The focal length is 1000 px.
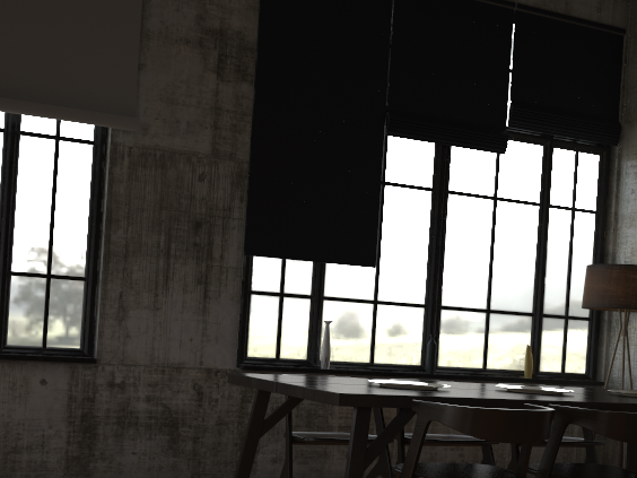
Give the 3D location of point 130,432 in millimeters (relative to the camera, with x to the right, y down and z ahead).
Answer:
(-1443, 1479, 7554)

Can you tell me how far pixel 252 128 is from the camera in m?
8.24

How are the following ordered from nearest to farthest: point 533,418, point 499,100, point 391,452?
point 533,418 < point 391,452 < point 499,100

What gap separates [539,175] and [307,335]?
9.24 feet

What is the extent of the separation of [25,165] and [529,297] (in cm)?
472

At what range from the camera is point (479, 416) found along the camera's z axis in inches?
196

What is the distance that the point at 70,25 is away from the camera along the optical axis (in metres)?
7.50

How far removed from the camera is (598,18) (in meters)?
9.80

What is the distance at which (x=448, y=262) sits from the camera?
904 cm

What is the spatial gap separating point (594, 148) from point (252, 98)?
141 inches

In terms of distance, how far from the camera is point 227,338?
7950 mm

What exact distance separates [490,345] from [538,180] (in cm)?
163

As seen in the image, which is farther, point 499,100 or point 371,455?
point 499,100

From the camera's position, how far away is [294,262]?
8.36 metres

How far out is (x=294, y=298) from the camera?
834 centimetres

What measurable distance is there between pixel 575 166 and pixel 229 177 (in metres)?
3.59

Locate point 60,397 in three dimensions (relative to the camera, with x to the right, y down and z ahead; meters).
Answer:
(-1.92, 1.17, 7.33)

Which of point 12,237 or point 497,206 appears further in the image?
point 497,206

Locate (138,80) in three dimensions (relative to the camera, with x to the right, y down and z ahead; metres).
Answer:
(-1.38, -1.20, 7.75)

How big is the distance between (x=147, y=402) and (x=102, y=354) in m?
0.52

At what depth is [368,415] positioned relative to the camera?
212 inches

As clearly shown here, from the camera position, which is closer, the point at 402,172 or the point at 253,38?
the point at 253,38

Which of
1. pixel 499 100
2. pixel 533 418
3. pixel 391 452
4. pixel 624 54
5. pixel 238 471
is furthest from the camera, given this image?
pixel 624 54
